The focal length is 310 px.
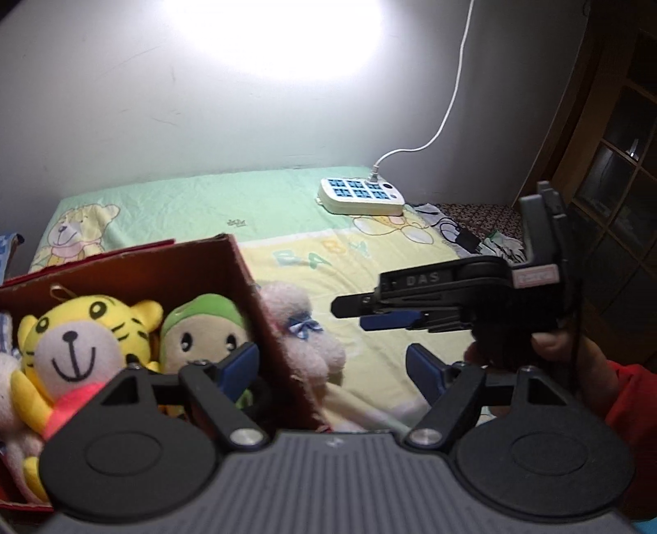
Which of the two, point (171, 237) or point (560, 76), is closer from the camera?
point (171, 237)

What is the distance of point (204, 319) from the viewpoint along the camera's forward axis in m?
0.194

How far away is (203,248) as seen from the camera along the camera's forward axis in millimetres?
241

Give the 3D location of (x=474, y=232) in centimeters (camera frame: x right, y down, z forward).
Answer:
(44.0, -13.2, 90.9)

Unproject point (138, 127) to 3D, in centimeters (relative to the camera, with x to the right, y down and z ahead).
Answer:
(-37.6, -27.5, 43.7)

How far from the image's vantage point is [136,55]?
1.115 ft

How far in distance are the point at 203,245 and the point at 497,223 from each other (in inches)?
42.14

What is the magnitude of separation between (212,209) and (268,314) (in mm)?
364

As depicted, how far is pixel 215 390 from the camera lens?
7.9 centimetres

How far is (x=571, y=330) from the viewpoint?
0.150 meters

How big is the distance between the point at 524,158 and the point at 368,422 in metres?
1.259

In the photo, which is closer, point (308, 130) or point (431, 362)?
point (431, 362)

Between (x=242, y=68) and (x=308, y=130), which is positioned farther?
(x=308, y=130)

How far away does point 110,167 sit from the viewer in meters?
0.452

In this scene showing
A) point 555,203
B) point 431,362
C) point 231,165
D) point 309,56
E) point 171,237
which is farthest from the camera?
point 231,165

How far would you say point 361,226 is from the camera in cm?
54.4

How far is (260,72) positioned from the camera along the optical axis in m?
0.483

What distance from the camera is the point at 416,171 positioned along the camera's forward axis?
85.2cm

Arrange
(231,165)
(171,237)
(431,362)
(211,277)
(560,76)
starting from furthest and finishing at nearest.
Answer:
(560,76) > (231,165) > (171,237) > (211,277) > (431,362)

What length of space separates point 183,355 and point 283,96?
555 mm

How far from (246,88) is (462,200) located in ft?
2.808

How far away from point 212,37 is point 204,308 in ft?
1.650

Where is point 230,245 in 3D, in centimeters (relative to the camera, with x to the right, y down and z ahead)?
(-8.9, -2.4, 24.3)
